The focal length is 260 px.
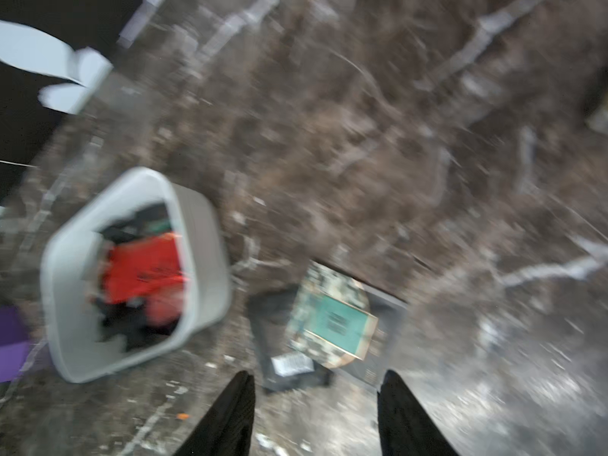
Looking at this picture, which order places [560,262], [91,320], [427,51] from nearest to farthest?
[560,262] → [427,51] → [91,320]

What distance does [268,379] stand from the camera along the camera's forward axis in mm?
258

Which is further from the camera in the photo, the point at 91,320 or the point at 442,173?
the point at 91,320

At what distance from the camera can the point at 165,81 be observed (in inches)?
13.98

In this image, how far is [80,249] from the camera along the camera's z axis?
34.3 cm

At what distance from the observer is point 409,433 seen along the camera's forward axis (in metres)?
0.06

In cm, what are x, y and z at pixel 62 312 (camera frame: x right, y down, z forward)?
(-30.0, 9.8, 32.4)

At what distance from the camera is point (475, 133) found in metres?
0.19

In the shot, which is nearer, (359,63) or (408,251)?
(408,251)

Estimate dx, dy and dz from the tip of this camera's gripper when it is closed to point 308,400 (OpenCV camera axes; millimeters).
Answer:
(1, 100, 146)

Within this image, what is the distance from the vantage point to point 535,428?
16.5 centimetres

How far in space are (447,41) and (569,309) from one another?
202mm

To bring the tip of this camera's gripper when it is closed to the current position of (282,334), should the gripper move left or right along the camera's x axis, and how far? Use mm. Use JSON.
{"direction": "left", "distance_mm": 25}

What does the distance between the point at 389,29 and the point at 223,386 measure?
37.1 centimetres

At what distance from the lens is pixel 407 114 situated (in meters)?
0.21

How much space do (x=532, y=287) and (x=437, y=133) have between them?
4.90 inches

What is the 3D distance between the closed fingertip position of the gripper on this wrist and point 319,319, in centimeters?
14.1

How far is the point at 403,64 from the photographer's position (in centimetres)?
21.8

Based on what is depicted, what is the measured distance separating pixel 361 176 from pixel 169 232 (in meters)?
0.21

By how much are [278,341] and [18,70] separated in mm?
536

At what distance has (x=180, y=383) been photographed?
31.5cm

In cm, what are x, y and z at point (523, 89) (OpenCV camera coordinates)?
(15.7, -9.2, 18.0)

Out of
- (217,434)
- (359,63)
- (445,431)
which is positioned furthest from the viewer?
(359,63)

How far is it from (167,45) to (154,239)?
0.844 ft

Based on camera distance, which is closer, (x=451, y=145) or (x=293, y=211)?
(x=451, y=145)

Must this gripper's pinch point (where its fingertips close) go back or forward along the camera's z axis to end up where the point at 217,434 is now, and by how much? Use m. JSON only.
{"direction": "back", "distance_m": 0.032}

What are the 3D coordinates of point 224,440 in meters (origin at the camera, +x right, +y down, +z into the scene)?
(-0.020, 0.049, 0.063)
